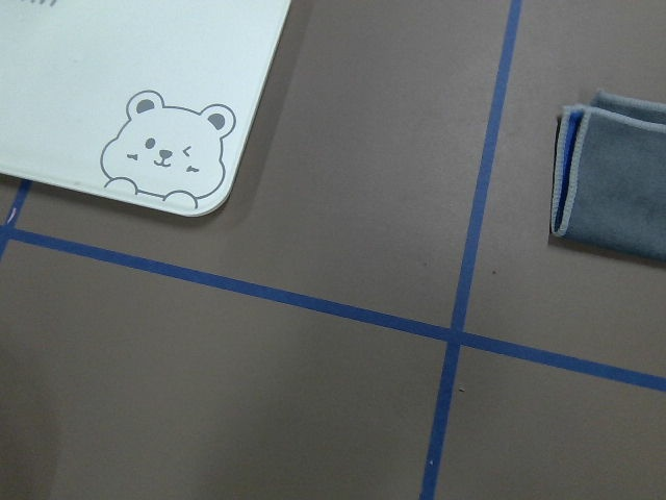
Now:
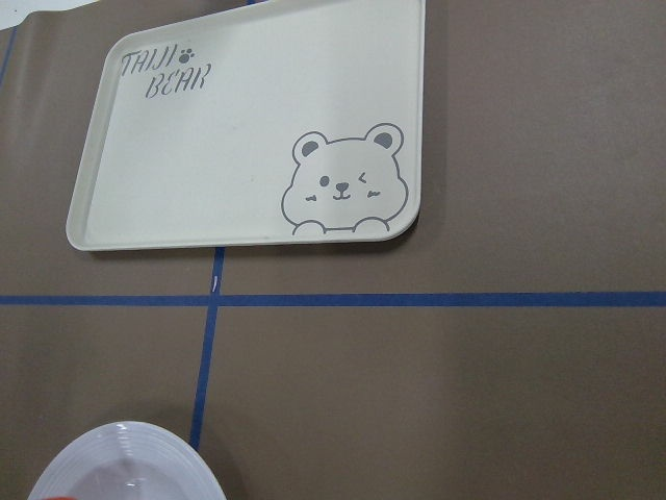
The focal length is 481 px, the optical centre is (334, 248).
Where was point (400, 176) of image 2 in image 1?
[221, 159]
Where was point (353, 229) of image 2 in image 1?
[163, 198]
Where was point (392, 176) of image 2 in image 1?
[215, 157]
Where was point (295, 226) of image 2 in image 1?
[108, 179]
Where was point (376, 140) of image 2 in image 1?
[210, 118]
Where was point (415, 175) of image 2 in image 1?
[234, 163]
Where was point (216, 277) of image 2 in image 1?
[15, 209]
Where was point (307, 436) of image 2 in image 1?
[66, 383]
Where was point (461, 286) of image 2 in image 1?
[245, 275]
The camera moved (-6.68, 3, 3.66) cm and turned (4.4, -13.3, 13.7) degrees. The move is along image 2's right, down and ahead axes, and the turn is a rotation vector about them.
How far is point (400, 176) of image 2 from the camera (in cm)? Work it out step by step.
Match in image 1: (221, 159)
Lens distortion: small
Corrected for the turn = (221, 159) rotated by (-4.4, 13.3, -13.7) degrees = (322, 214)
Shift in x = 322 − 400 = -78 px
Pixels from centre = 322 − 334 = -12 px
Depth = (focal length × move right − pixels from centre × move ahead) / shift = (481 × (-6.68) − (-12) × 3.66) / (-78) = (-3213.08 − (-43.92)) / (-78) = -3169.16 / (-78) = 40.6 cm
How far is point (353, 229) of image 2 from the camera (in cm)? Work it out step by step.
Match in image 1: (163, 198)
Lens distortion: small
Corrected for the turn = (163, 198) rotated by (-4.4, 13.3, -13.7) degrees = (278, 263)
Shift in x = 278 − 353 = -75 px
Pixels from centre = 278 − 334 = -56 px
Depth = (focal length × move right − pixels from centre × move ahead) / shift = (481 × (-6.68) − (-56) × 3.66) / (-75) = (-3213.08 − (-204.96)) / (-75) = -3008.12 / (-75) = 40.1 cm
